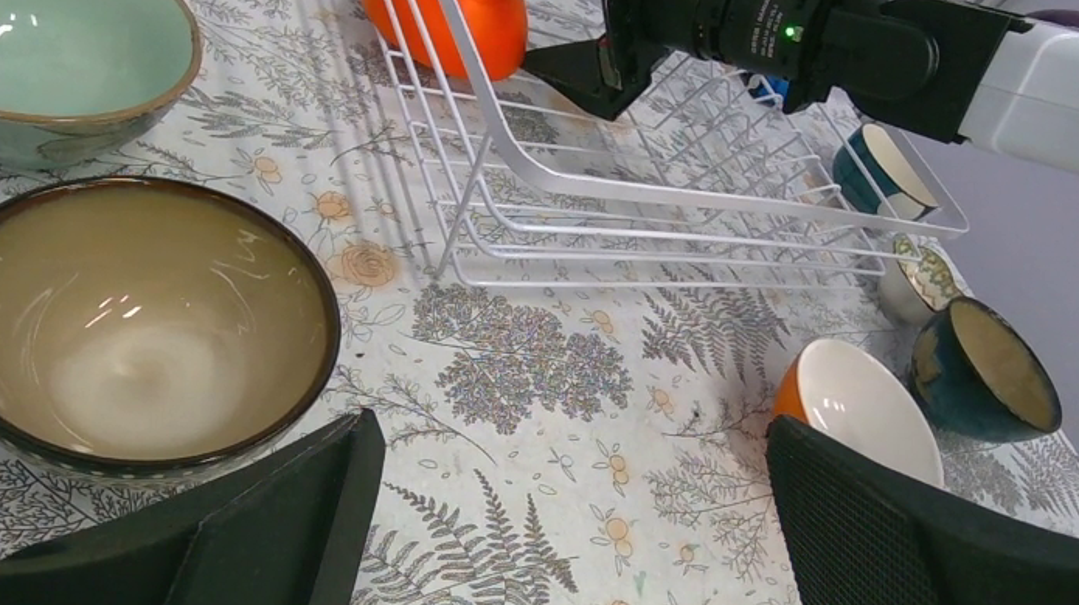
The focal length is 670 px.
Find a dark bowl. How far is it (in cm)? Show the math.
Location: (980, 385)
Edge pixels: (927, 323), (1026, 438)
Size in pixels = sqrt((1026 - 927)^2 + (438 - 323)^2) = 152 px
Real size: about 10.8 cm
Distance from the camera = focal length * real size / size in pixels = 670 * 10.8 / 152 = 47.6 cm
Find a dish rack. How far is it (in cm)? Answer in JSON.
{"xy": [714, 168], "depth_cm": 57.1}
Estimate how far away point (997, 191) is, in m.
0.79
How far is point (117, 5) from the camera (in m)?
0.28
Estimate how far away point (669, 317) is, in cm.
44.3
